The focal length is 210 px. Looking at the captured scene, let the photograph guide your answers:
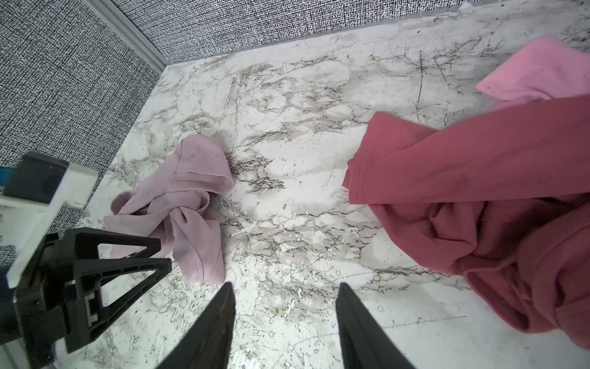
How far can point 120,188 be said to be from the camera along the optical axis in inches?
19.92

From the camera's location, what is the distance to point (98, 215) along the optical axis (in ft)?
1.646

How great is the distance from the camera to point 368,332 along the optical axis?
0.064 meters

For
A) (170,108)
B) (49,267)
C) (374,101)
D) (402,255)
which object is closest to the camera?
(49,267)

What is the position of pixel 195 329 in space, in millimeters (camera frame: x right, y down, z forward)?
(-30, 46, 67)

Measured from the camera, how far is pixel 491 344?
0.598 ft

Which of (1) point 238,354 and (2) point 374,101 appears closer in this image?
(1) point 238,354

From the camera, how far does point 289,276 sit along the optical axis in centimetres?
27.2

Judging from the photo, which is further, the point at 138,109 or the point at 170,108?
the point at 138,109

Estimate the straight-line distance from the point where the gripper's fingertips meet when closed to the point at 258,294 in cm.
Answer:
21.2

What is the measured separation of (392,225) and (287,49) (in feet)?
1.341

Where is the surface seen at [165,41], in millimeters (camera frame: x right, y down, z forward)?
(-369, -390, 631)

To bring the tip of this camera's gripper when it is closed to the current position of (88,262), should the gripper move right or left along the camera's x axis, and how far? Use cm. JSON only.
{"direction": "left", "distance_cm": 16.7}

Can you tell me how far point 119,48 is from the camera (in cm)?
61.9

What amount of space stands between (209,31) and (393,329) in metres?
0.697

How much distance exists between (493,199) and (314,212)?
18.1 centimetres

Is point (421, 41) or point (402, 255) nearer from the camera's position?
point (402, 255)

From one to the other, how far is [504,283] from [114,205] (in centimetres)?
59.8

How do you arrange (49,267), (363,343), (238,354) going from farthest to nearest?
(238,354) → (49,267) → (363,343)

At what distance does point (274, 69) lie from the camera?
44.7cm

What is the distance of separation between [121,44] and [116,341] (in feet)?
2.373

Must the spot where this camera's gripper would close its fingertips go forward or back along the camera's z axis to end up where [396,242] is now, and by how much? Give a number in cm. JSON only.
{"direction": "forward", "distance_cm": 10.6}

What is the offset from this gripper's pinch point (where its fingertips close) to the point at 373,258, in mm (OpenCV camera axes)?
(103, 39, 148)

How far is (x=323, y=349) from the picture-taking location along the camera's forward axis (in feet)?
0.750

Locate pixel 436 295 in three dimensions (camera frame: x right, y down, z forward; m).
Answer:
(0.152, 0.112, 0.209)

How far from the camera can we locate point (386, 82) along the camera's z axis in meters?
0.326

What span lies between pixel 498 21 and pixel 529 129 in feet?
0.715
